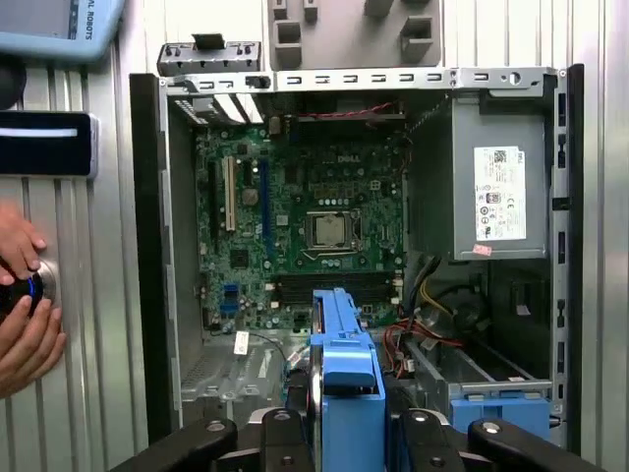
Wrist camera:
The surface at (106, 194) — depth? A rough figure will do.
Its depth is about 19 inches.

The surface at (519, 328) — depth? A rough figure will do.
Its depth is about 16 inches.

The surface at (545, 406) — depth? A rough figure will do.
Its depth is about 13 inches.

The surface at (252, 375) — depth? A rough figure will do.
Its depth is about 15 inches.

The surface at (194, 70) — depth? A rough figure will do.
Its depth is about 13 inches.

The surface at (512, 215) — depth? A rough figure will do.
Its depth is about 13 inches.

